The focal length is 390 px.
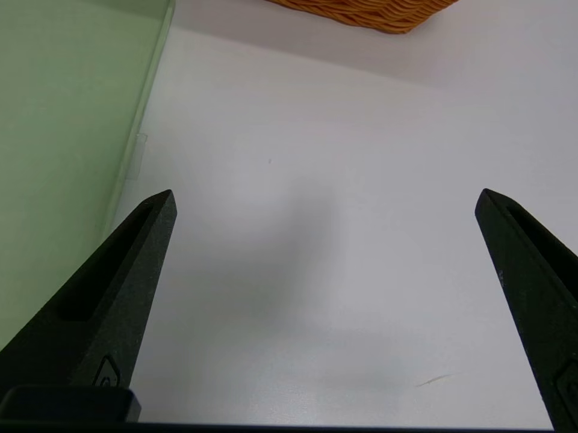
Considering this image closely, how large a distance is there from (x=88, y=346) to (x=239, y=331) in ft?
0.51

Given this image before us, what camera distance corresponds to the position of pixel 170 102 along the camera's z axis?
252 mm

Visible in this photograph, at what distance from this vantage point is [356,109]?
0.28m

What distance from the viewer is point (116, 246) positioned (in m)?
0.09

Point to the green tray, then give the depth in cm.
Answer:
(11, 150), 22.4 cm

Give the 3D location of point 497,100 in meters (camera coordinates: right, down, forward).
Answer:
(0.163, -0.091, 0.304)

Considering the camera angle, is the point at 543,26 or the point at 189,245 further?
the point at 543,26

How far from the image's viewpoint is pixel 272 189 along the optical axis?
24.7 cm

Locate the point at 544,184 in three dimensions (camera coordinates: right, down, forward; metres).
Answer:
(0.190, -0.023, 0.287)

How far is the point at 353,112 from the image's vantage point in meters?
0.28

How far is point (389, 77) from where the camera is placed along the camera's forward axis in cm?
29.1

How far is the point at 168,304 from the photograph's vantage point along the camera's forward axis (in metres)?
0.21

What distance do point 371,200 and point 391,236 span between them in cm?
2.7

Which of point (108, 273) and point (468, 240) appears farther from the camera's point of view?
point (468, 240)

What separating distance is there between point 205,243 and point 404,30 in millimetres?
218

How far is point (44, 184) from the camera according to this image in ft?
0.73

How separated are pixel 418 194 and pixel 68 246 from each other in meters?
0.22
